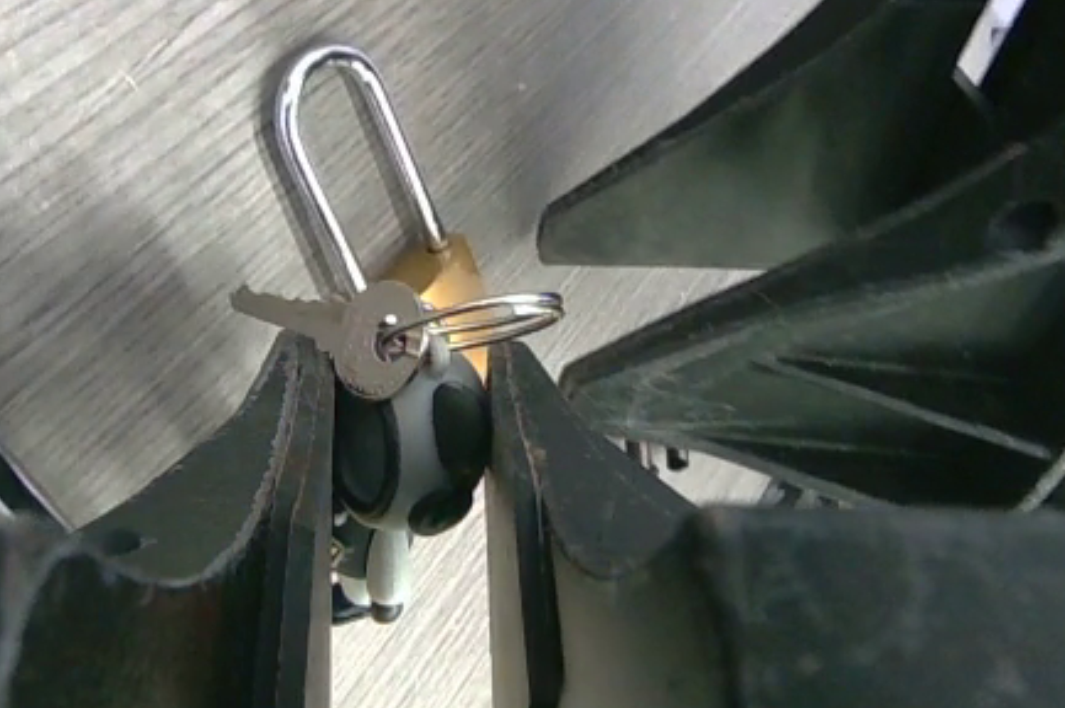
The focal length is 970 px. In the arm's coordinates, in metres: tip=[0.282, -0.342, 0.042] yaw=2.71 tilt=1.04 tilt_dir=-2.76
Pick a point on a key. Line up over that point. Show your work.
Key: pixel (345, 328)
Going straight down, the gripper lands at: (293, 324)
Error right in the image ~ -0.023 m (measured in the arm's xy plane; from this camera angle, the point appears right of the landing spot)
Error up in the image ~ 0.012 m
Image right, in the arm's axes = (cos(yaw), sin(yaw)) = (cos(2.71), sin(2.71)) = (-0.908, 0.418)
Image up, in the arm's axes = (-sin(yaw), cos(yaw)) = (-0.418, -0.908)
Move = error right * image right + error up * image up = -0.023 * (-0.908, 0.418) + 0.012 * (-0.418, -0.908) = (0.016, -0.021) m
New position = tip + move = (0.282, -0.342) + (0.016, -0.021) = (0.298, -0.363) m
Distance to move = sqrt(0.016**2 + (-0.021)**2) = 0.026 m
Already lined up (within 0.02 m)? 0.026 >= 0.02, so no
